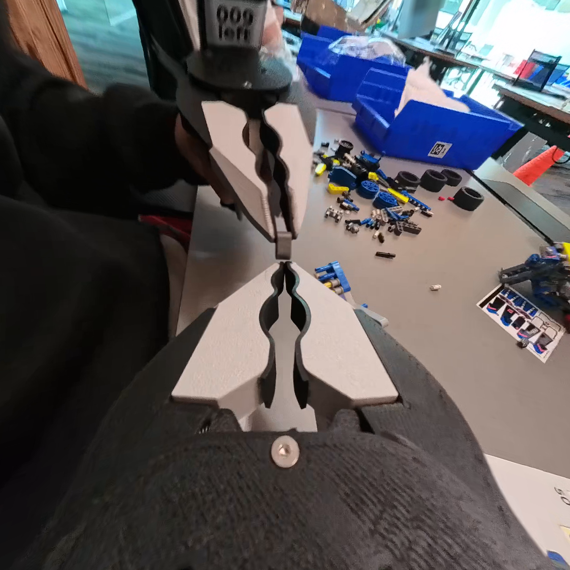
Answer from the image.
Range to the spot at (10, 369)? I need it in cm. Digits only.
11.6
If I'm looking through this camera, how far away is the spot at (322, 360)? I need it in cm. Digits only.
7.4
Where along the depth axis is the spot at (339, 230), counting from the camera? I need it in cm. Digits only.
31.5
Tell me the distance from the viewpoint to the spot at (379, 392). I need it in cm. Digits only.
6.5
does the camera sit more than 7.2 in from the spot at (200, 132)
No.
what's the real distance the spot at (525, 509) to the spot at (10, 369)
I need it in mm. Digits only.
306
